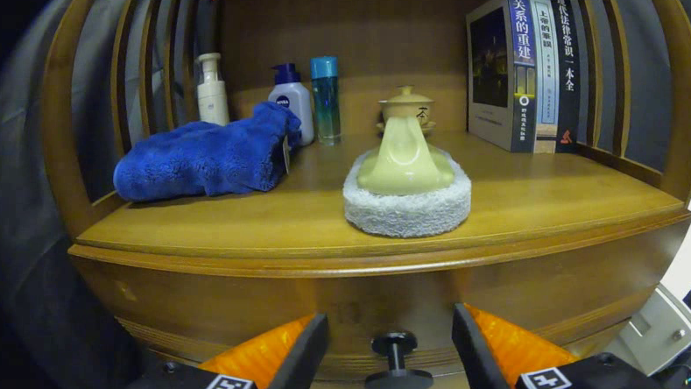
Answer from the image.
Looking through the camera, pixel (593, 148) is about 232 millimetres away.
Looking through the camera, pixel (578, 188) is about 165 millimetres away.
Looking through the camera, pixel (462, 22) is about 368 millimetres away.
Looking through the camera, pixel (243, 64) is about 447 millimetres away.
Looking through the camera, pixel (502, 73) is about 275 millimetres away.
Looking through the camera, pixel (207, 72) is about 372 millimetres away.
